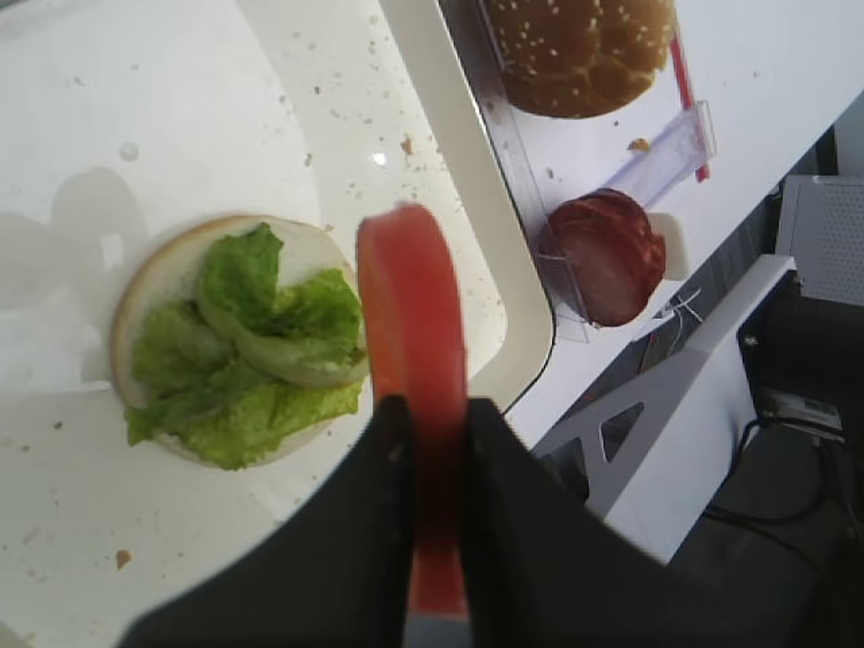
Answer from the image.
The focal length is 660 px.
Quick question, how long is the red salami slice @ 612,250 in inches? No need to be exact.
2
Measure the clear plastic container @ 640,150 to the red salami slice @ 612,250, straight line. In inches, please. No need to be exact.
5
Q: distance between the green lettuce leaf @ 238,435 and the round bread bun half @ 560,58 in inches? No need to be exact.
7
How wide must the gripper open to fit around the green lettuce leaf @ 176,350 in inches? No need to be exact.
1
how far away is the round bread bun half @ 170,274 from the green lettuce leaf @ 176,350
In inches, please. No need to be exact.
1
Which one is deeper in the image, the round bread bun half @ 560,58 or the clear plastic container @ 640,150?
clear plastic container
